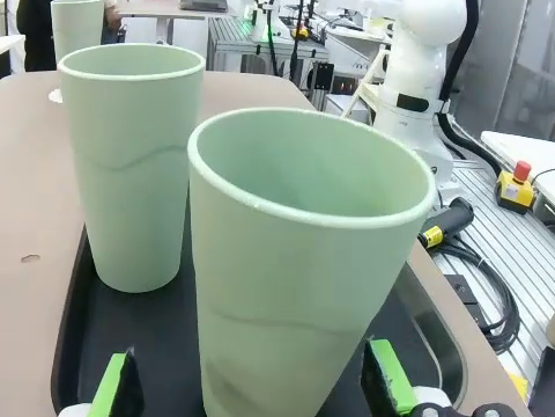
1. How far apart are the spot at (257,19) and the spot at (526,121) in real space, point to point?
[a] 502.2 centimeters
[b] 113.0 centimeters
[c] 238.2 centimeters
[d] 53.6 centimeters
[c]
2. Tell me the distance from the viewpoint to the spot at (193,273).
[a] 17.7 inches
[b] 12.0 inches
[b]
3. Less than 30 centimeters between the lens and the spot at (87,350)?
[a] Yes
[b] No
[a]
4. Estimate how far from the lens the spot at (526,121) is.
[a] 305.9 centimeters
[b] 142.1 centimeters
[a]
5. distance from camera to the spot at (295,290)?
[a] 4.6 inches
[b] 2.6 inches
[a]
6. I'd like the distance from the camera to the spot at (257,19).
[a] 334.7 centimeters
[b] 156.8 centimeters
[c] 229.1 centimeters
[c]
